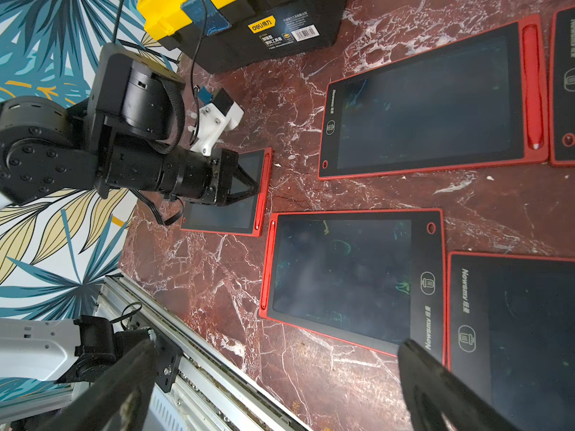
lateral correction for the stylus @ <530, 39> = right
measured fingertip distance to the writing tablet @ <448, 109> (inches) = 12
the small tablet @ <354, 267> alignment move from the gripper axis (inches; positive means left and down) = -4, 4
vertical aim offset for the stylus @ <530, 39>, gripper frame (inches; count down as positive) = -5
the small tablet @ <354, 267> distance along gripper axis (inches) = 7
